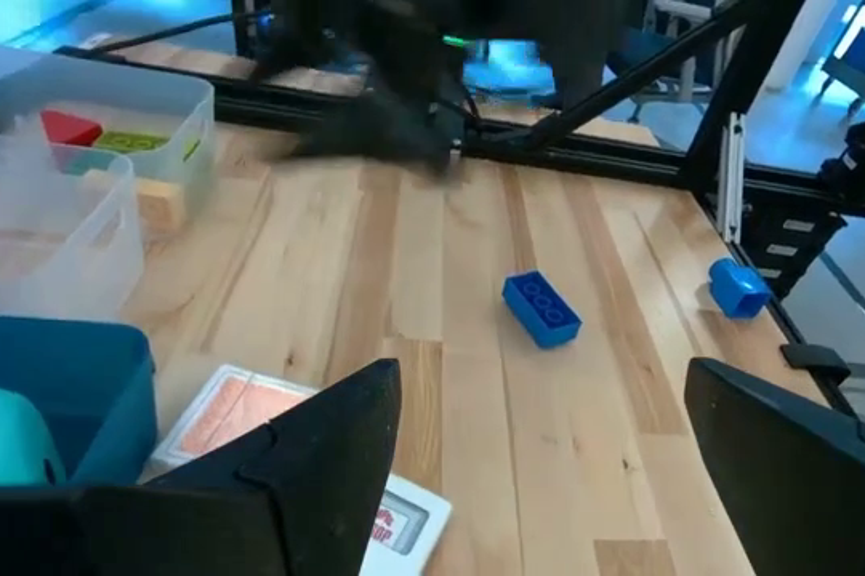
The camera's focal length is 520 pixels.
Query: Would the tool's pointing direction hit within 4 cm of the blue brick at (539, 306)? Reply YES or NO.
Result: NO
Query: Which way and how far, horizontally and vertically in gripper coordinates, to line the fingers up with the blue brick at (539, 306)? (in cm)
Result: Shift 2 cm right and 9 cm down.
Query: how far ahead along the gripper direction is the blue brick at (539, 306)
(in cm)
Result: The blue brick at (539, 306) is 28 cm ahead.
